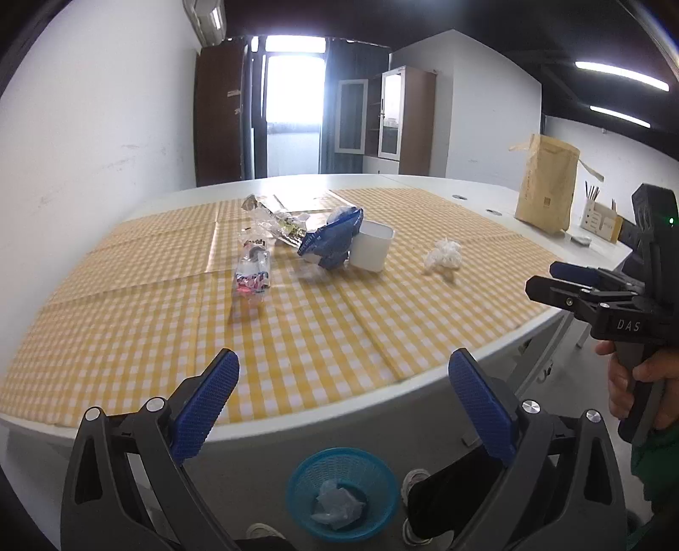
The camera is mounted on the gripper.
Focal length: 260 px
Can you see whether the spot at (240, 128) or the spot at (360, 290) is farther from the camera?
spot at (240, 128)
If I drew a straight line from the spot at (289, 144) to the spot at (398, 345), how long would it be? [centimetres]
381.2
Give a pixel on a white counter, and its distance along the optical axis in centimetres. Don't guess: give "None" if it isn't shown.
(294, 419), 19.1 cm
